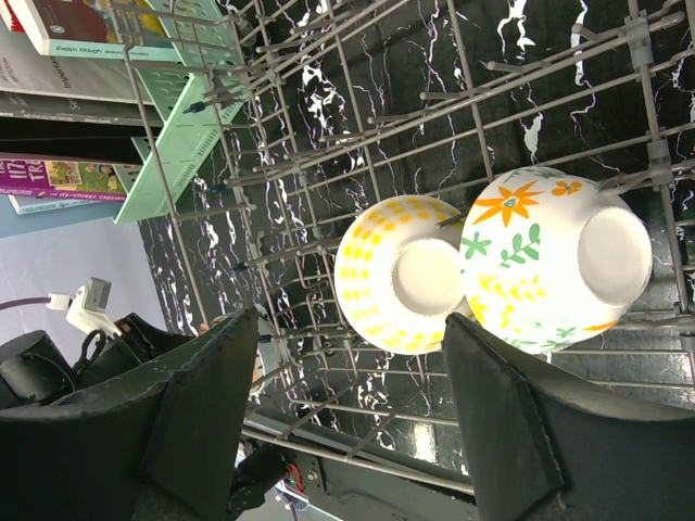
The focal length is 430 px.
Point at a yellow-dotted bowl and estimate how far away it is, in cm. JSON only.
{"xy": [399, 288], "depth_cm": 27.8}
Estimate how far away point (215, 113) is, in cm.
45.0
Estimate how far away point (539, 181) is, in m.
0.244
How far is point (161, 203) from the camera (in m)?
0.675
